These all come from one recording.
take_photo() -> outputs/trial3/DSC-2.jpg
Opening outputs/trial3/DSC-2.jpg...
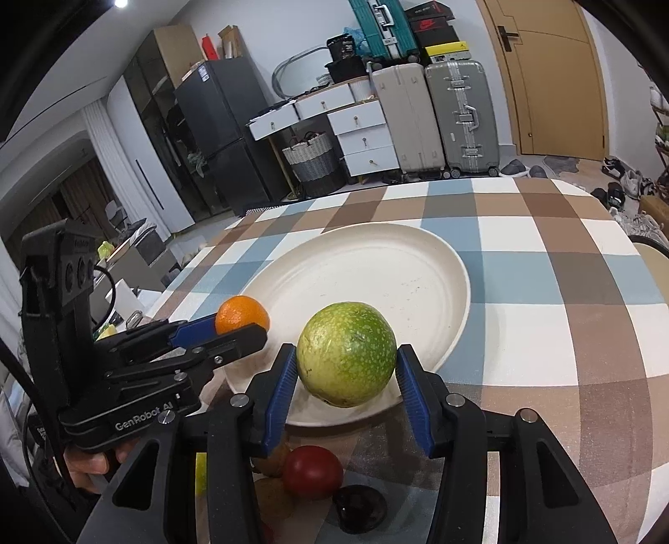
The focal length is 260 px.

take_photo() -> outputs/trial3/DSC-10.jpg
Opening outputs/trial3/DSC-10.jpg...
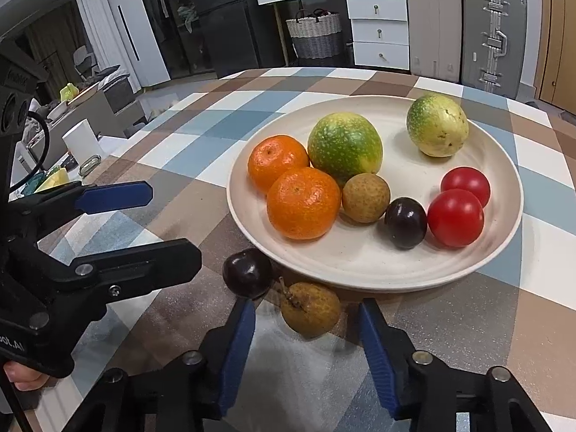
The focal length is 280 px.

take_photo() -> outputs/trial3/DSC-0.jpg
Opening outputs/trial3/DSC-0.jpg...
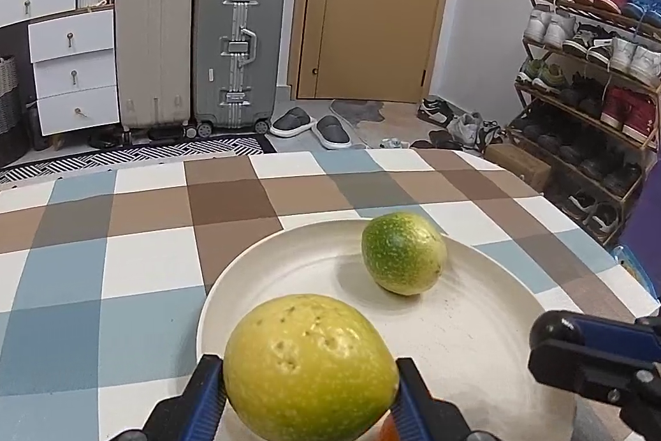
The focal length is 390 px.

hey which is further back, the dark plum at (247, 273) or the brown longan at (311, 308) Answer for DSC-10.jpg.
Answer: The dark plum
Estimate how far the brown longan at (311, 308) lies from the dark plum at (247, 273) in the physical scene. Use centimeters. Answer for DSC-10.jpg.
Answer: 3.9 cm
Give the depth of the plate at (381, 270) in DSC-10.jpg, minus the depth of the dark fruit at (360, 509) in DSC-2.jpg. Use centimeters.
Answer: 5.7 cm
